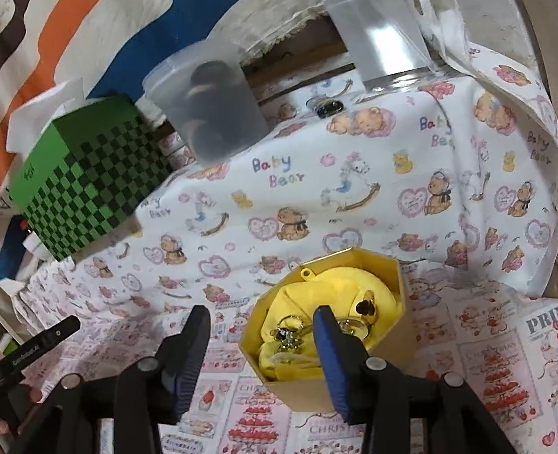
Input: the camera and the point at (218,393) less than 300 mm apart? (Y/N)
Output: Y
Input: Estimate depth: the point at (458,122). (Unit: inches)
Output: Maybe 5.9 in.
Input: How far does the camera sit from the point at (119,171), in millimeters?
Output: It's about 251 mm away.
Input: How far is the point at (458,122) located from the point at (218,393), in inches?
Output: Just about 10.9 in.
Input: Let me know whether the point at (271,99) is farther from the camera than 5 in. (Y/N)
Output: Y
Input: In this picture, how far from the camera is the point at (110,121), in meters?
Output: 0.251 m.
